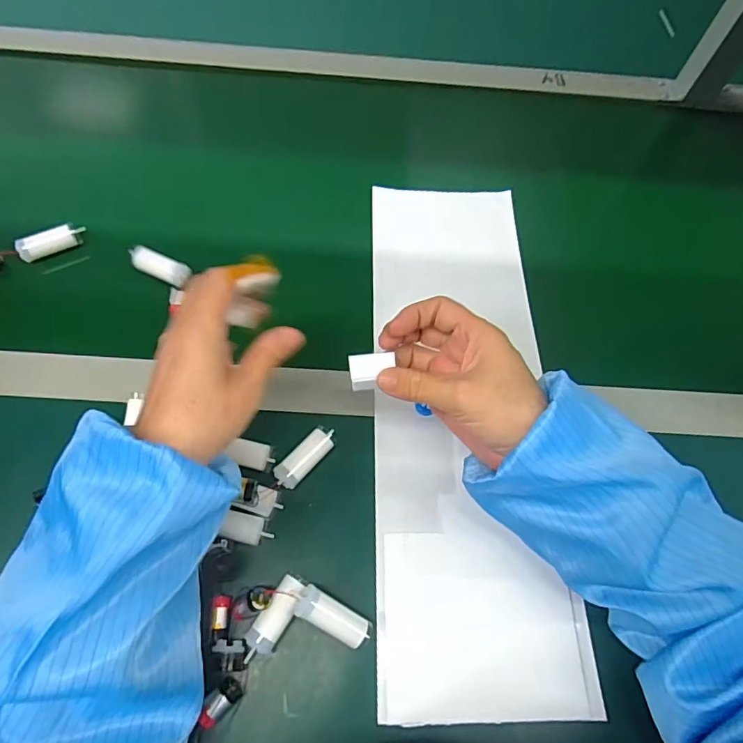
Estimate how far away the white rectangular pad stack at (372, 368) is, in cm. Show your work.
Endpoints: (348, 363), (395, 363)
Physical size ≈ 3.2 cm
Size in pixels = 395 − 348 = 47 px
Focal length ≈ 500 px
Depth = focal length × physical size ÷ size in pixels = 500 × 3.2 ÷ 47 = 34.0 cm
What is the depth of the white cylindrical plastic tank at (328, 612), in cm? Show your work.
Endpoints: (299, 593), (368, 638)
Physical size ≈ 5.5 cm
Size in pixels = √((368 − 299)² + (638 − 593)²) = 82 px
Depth = focal length × physical size ÷ size in pixels = 500 × 5.5 ÷ 82 = 33.5 cm
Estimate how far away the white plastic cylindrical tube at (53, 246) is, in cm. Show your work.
Endpoints: (16, 253), (85, 230)
Physical size ≈ 6.9 cm
Size in pixels = √((85 − 16)² + (253 − 230)²) = 73 px
Depth = focal length × physical size ÷ size in pixels = 500 × 6.9 ÷ 73 = 47.3 cm
